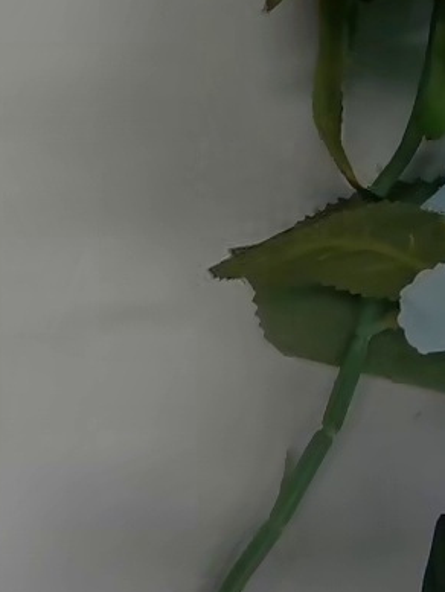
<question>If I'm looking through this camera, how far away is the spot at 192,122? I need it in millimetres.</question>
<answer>166 millimetres</answer>
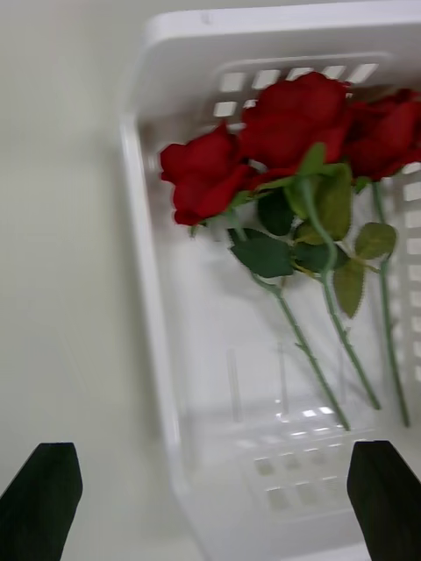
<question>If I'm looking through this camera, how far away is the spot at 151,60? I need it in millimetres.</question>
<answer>214 millimetres</answer>
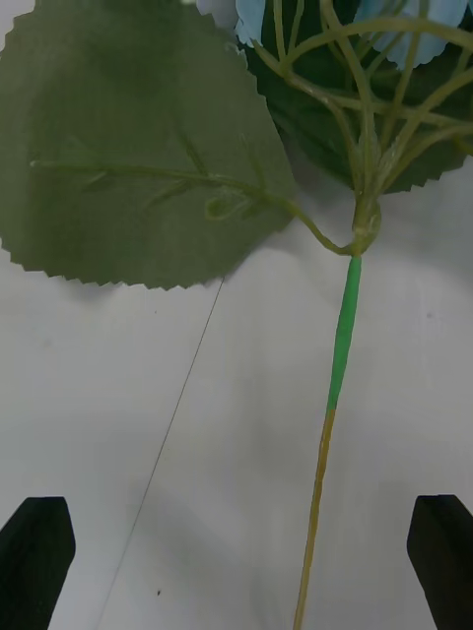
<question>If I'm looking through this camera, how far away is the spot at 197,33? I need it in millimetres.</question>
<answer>101 millimetres</answer>
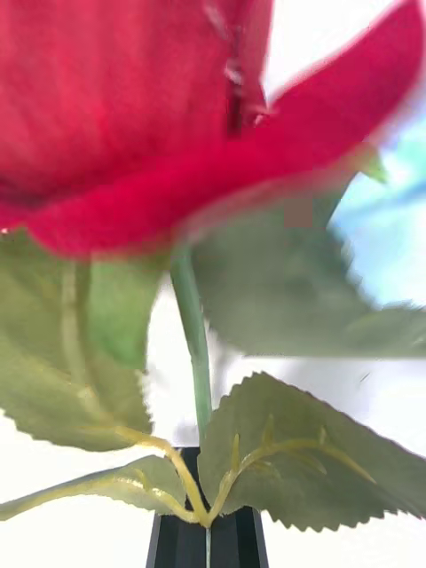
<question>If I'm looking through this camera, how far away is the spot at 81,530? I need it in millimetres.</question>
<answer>116 millimetres</answer>
